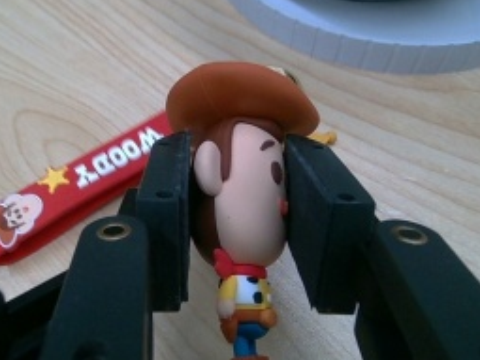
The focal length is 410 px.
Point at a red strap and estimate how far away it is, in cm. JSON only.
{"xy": [74, 185], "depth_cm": 13.3}
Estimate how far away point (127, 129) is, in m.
0.16
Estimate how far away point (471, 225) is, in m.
0.13
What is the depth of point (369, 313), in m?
0.07
